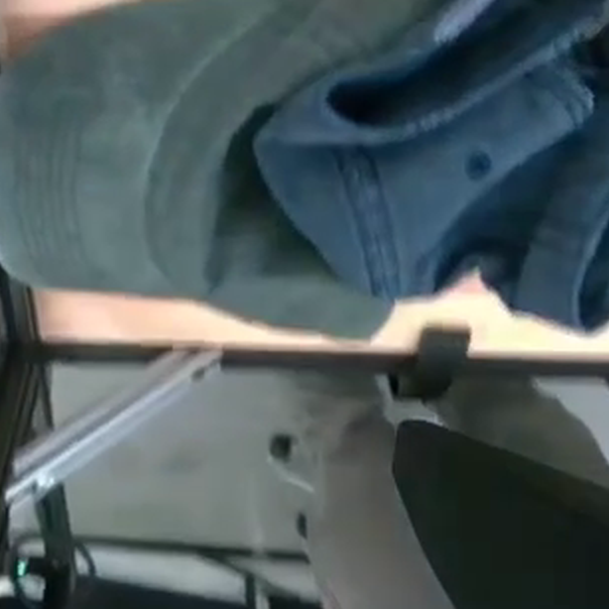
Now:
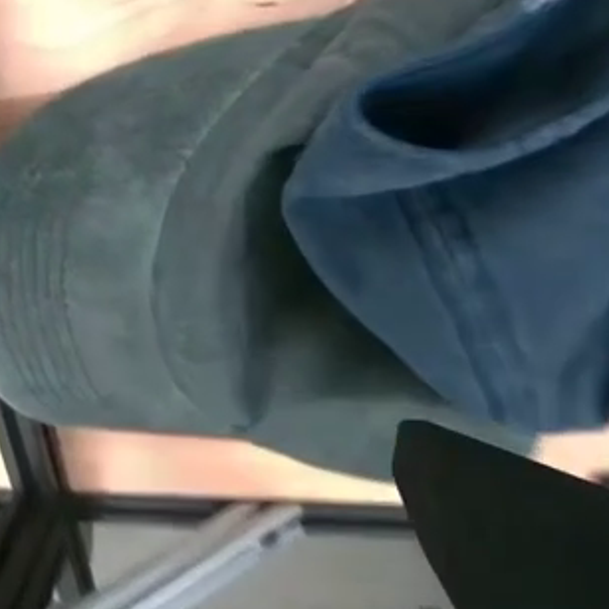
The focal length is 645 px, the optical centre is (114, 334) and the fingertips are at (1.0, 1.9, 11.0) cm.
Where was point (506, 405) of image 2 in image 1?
[381, 285]
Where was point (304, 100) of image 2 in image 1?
[282, 70]
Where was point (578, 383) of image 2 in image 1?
[424, 270]
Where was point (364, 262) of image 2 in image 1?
[304, 185]
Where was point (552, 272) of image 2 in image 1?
[421, 202]
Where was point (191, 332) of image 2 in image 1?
[179, 226]
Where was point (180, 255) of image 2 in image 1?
[174, 167]
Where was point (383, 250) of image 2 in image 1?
[319, 179]
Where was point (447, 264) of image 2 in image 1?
[359, 193]
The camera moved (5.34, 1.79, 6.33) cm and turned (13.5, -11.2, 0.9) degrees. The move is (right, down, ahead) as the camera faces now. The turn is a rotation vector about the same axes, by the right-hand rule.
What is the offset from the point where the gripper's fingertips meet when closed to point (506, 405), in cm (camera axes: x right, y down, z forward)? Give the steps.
Match in image 1: (381, 285)
Lens distortion: small
With the camera's turn undone = (381, 285) rotated by (-13.5, 11.2, -0.9) degrees = (548, 436)
Disparity in x = 548 - 506 = 42 px
Pixels from centre = 548 - 114 = 434 px
Depth = (focal length × move right - pixels from centre × move ahead) / disparity = (645 × 5.34 - 434 × 6.33) / 42 = (3444.3 - 2747.22) / 42 = 697.08 / 42 = 16.6 cm
Right of the camera = (x - centre x) × depth / focal length = (506 - 114) × 16.6 / 645 = 10.1 cm
Down from the camera = (y - centre y) × depth / focal length = (405 - 334) × 16.6 / 645 = 1.8 cm
Offset = (right, down, depth) - fingertips = (10.1, 1.8, 16.6) - (1.0, 1.9, 11.0) = (9.1, -0.1, 5.6) cm
Would the fingertips close on that exact spot? no
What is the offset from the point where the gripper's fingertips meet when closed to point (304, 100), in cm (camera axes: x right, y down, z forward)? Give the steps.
Match in image 1: (282, 70)
Lens distortion: small
With the camera's turn undone = (282, 70) rotated by (-13.5, 11.2, -0.9) degrees = (406, 219)
Disparity in y = 219 - 100 = 119 px
Pixels from centre = 219 - 334 = -115 px
Depth = (focal length × move down - pixels from centre × move ahead) / disparity = (645 × 1.79 - (-115) × 6.33) / 119 = (1154.55 - (-727.95)) / 119 = 1882.5 / 119 = 15.8 cm
Right of the camera = (x - centre x) × depth / focal length = (304 - 114) × 15.8 / 645 = 4.7 cm
Down from the camera = (y - centre y) × depth / focal length = (100 - 334) × 15.8 / 645 = -5.7 cm
Offset = (right, down, depth) - fingertips = (4.7, -5.7, 15.8) - (1.0, 1.9, 11.0) = (3.7, -7.6, 4.8) cm
Would the fingertips close on that exact spot? no
